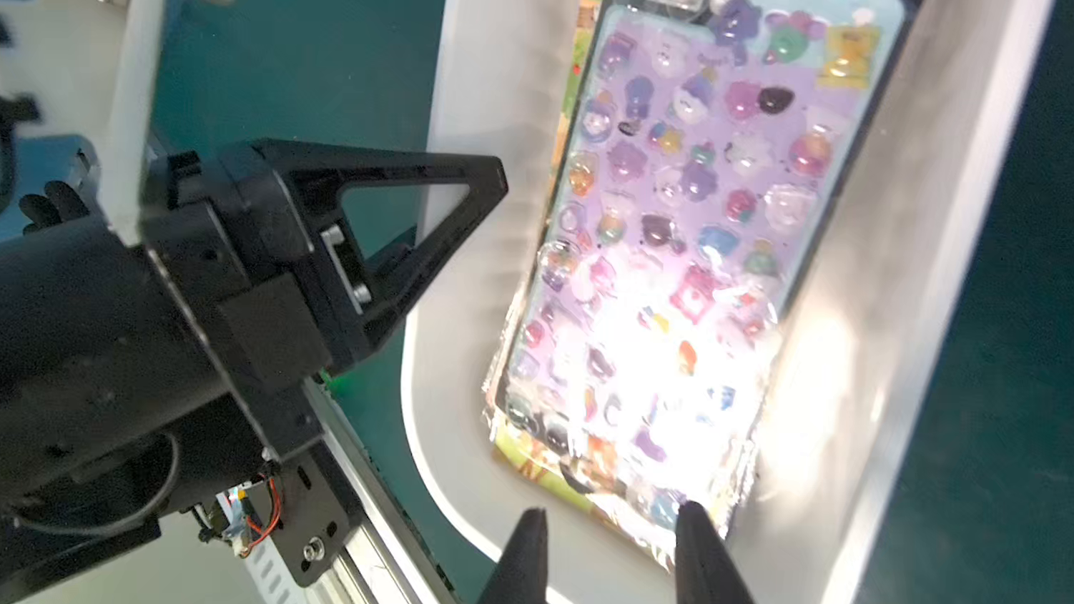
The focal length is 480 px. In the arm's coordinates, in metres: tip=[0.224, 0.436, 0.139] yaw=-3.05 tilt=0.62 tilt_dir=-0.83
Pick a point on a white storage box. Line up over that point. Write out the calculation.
White storage box: at (501, 32)
Spot straight below the gripper: (701, 434)
Gap right in the picture ≈ -0.073 m
Gap up in the picture ≈ 0.140 m
Picture right, in the arm's axes = (cos(yaw), sin(yaw)) = (cos(-3.05), sin(-3.05)) = (-0.996, -0.091)
Picture up, in the arm's axes = (-sin(yaw), cos(yaw)) = (0.091, -0.996)
Move = gap right × picture right + gap up × picture up = -0.073 × (-0.996, -0.091) + 0.140 × (0.091, -0.996) = (0.085, -0.133) m
New position = tip + move = (0.224, 0.436) + (0.085, -0.133) = (0.309, 0.303) m
Distance to move = √(0.085² + (-0.133)²) = 0.158 m
Already lined up (within 0.02 m)? 0.158 ≥ 0.02, so no
